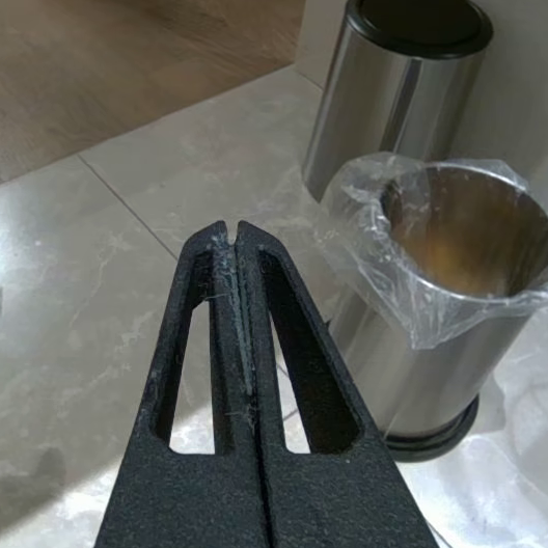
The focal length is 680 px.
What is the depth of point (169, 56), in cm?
144.8
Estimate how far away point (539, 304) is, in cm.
61.1
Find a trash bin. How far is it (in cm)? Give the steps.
Pixel: (415, 34)
Endpoints: (326, 79), (457, 115)
Size in pixels = √((457 - 326)² + (115 - 79)²) = 136 px
Actual size ≈ 19.5 cm
Distance from the camera = focal length × actual size / size in pixels = 680 × 19.5 / 136 = 97.5 cm
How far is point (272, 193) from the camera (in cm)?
116.4
